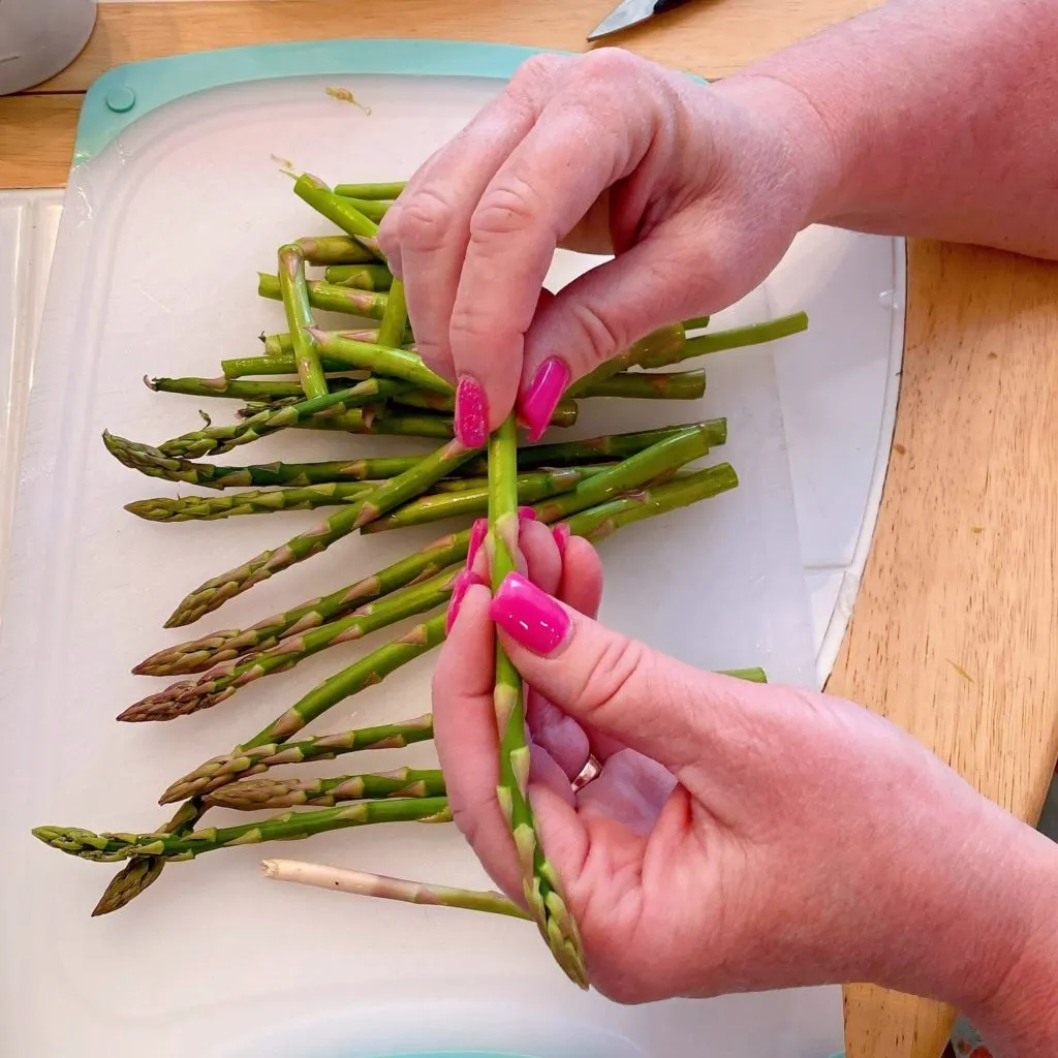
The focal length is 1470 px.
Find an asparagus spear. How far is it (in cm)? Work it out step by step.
Location: (515, 724)
Opposite edges: (505, 421), (582, 987)
Span in pixels = sqrt((582 - 505)^2 + (987 - 421)^2) = 571 px
Real span: about 16.0 cm
Depth = focal length * real span / span in pixels = 1470 * 16.0 / 571 = 41.2 cm
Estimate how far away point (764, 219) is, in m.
0.49
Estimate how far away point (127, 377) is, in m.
0.58
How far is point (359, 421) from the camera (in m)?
0.54
